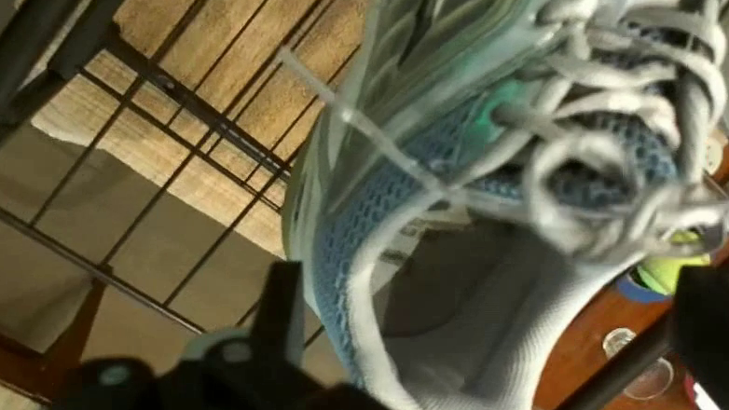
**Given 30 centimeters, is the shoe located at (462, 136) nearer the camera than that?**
yes

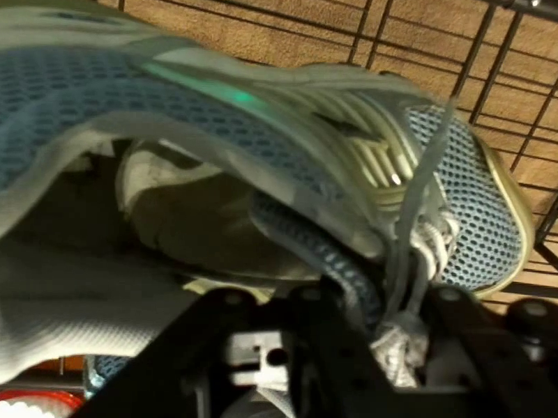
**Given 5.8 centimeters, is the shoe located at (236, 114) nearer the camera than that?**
no

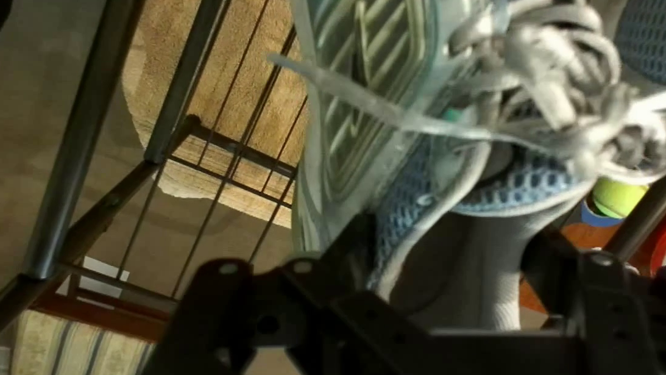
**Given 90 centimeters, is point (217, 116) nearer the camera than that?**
yes

